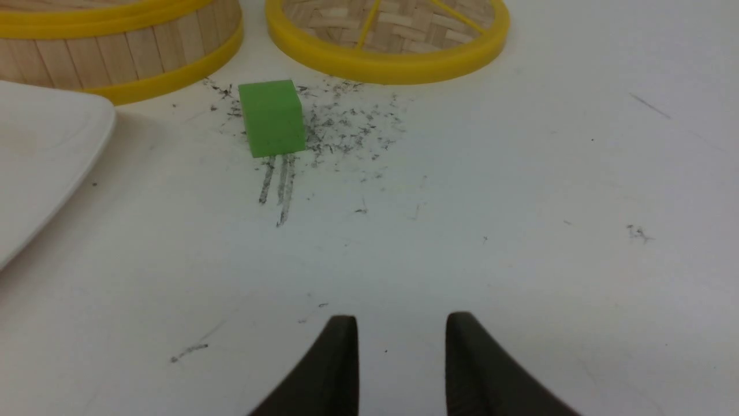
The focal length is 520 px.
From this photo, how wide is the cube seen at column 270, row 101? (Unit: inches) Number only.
1.4
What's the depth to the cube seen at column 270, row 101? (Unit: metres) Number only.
0.326
